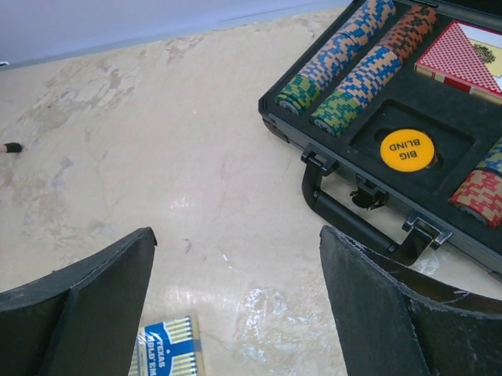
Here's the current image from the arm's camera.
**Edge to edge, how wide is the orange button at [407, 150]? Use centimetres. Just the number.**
5.0

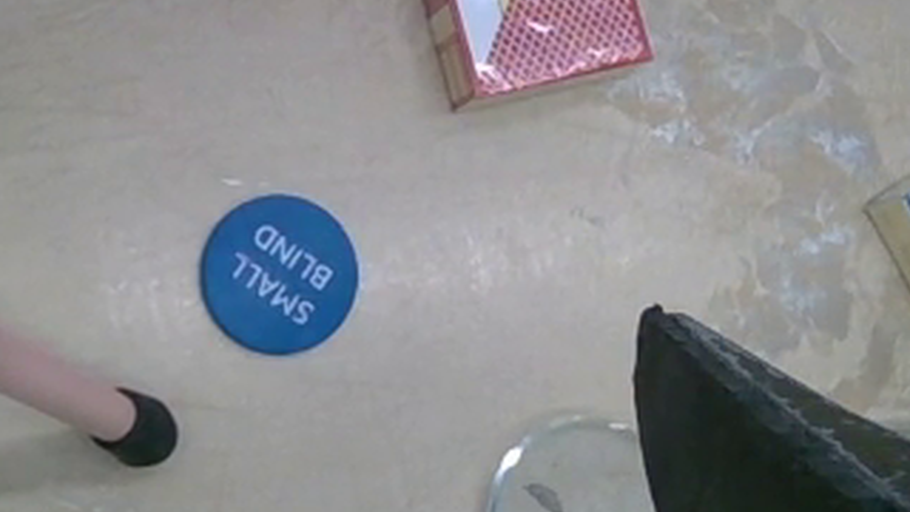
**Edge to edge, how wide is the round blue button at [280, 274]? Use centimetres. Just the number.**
4.9

